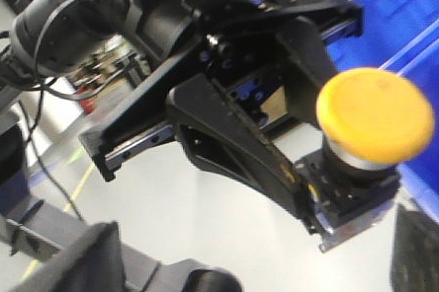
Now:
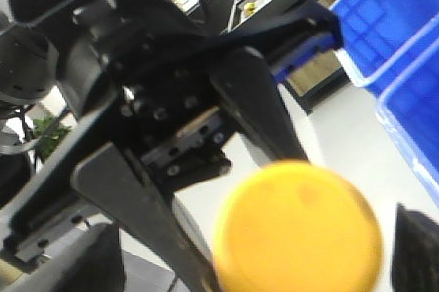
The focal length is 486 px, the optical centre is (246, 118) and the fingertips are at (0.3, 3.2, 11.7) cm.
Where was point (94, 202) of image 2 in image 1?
[186, 114]
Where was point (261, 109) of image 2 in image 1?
[315, 60]
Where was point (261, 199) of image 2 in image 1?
[351, 84]
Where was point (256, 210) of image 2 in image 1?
[349, 90]
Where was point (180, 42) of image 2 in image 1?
[248, 10]
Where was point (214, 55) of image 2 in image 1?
[272, 23]
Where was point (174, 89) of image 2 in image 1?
[237, 43]
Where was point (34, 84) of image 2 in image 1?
[67, 58]
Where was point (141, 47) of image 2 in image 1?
[224, 7]
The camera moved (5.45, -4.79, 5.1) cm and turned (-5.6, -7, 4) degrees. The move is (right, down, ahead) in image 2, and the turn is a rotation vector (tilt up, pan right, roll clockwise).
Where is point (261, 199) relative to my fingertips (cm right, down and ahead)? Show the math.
Same point in image 1: (351, 84)
Lens distortion: small
With the camera's turn undone = (351, 84) rotated by (5.6, 7, -4) degrees = (412, 24)
Shift in y = 24 - 199 = -175 px
Pixels from centre = 24 - 118 = -94 px
Depth = (focal length · move down - pixels from centre · move ahead) / shift = (486 · (-4.79) - (-94) · 5.1) / (-175) = (-2327.94 - (-479.4)) / (-175) = -1848.54 / (-175) = 10.6 cm
Right of the camera = (x - centre x) · depth / focal length = (261 - 246) · 10.6 / 486 = 0.3 cm
Down from the camera = (y - centre y) · depth / focal length = (199 - 118) · 10.6 / 486 = 1.8 cm
Offset = (right, down, depth) - fingertips = (0.3, 1.8, 10.6) - (0.3, 3.2, 11.7) = (0.0, -1.4, -1.1) cm
Would closing now pinch that exact spot? maybe
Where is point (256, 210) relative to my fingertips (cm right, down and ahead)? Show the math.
Same point in image 1: (349, 90)
Lens distortion: small
With the camera's turn undone = (349, 90) rotated by (5.6, 7, -4) degrees = (411, 30)
Shift in y = 30 - 210 = -180 px
Pixels from centre = 30 - 118 = -88 px
Depth = (focal length · move down - pixels from centre · move ahead) / shift = (486 · (-4.79) - (-88) · 5.1) / (-180) = (-2327.94 - (-448.8)) / (-180) = -1879.14 / (-180) = 10.4 cm
Right of the camera = (x - centre x) · depth / focal length = (256 - 246) · 10.4 / 486 = 0.2 cm
Down from the camera = (y - centre y) · depth / focal length = (210 - 118) · 10.4 / 486 = 2.0 cm
Offset = (right, down, depth) - fingertips = (0.2, 2.0, 10.4) - (0.3, 3.2, 11.7) = (-0.1, -1.2, -1.3) cm
Would closing now pinch that exact spot? maybe
